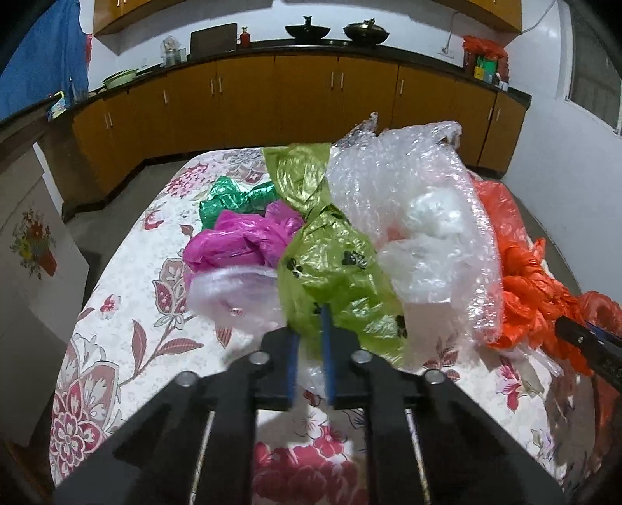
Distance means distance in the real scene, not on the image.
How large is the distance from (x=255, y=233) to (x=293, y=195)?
0.036 m

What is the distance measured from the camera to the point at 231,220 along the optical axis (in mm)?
157

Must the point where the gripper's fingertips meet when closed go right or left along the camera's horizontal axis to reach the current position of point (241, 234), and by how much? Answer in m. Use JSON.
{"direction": "left", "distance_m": 0.045}

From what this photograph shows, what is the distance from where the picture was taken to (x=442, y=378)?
64 mm

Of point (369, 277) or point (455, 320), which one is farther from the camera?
point (455, 320)

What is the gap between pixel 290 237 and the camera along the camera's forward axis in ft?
0.554

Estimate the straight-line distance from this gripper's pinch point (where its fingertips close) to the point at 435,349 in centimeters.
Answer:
10.0

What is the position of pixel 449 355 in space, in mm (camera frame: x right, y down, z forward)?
(104, 75, 143)

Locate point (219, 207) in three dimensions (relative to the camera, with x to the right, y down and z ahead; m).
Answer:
(-0.081, -0.042, 0.202)

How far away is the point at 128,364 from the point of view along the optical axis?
128 mm

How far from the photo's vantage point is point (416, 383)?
68 millimetres

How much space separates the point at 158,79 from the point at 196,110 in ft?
1.354

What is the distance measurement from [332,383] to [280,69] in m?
1.554

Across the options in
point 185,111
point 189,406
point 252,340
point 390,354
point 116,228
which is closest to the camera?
point 189,406

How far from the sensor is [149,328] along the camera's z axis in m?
0.153

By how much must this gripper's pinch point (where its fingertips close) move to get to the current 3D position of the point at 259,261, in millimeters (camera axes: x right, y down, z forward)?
(-33, -30, 28)

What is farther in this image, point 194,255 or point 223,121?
point 223,121

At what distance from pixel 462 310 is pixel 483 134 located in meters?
1.903

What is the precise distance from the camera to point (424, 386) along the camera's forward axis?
2.49 inches

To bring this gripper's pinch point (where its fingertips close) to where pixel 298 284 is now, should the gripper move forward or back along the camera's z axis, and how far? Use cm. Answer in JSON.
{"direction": "back", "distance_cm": 2.7}

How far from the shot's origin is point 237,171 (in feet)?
1.046

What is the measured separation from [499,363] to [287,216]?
0.212m

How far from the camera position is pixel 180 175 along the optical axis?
328 millimetres

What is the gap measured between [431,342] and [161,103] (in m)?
1.891

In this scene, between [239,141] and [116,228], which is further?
[239,141]

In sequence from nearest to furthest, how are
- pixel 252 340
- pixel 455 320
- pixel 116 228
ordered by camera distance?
pixel 455 320
pixel 252 340
pixel 116 228

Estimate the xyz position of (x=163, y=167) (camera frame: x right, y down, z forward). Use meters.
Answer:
(-1.130, -0.661, 1.501)
